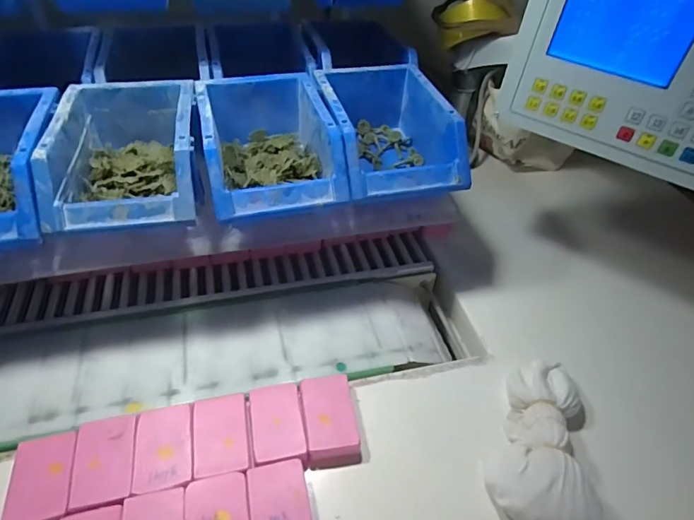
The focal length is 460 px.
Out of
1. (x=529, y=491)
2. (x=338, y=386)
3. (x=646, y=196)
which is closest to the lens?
(x=529, y=491)

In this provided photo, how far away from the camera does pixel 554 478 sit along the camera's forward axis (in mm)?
348

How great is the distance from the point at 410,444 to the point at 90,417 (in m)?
0.28

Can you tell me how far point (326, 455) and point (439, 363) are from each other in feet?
0.50

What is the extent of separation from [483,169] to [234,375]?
1.641 feet

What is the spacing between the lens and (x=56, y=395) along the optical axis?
41.7 cm

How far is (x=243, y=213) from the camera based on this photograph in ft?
1.35

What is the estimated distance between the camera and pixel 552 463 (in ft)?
1.17

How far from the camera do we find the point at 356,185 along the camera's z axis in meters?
0.43

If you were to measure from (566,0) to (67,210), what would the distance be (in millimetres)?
461

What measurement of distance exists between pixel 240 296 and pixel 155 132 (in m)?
0.20

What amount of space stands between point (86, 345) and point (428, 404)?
0.34 m

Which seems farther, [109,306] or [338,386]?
[109,306]

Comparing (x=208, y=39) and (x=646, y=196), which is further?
(x=646, y=196)

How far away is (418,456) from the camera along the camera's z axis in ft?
1.31

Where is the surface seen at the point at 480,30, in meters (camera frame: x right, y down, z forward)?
(0.174, -0.298, 0.605)

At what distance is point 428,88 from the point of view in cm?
50.2

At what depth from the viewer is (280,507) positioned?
1.146 ft

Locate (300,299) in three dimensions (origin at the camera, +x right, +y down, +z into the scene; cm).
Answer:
(-5.3, 4.5, 52.0)

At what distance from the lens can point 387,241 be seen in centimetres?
60.6

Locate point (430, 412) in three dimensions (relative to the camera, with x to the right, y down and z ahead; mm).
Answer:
(76, 139, 426)

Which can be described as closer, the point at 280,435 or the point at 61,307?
the point at 280,435

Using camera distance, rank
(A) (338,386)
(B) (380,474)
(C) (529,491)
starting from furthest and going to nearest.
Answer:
(A) (338,386)
(B) (380,474)
(C) (529,491)
